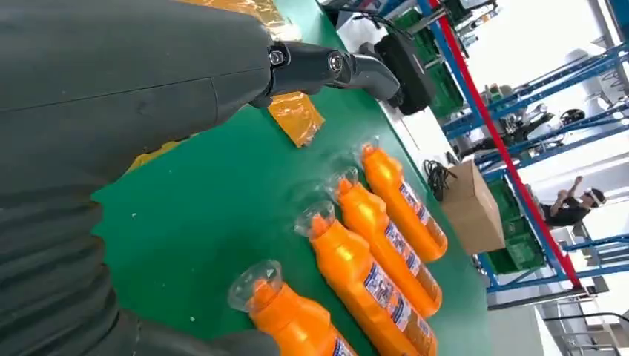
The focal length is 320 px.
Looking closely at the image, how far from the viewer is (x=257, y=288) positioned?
0.303m

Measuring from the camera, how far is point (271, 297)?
1.001ft
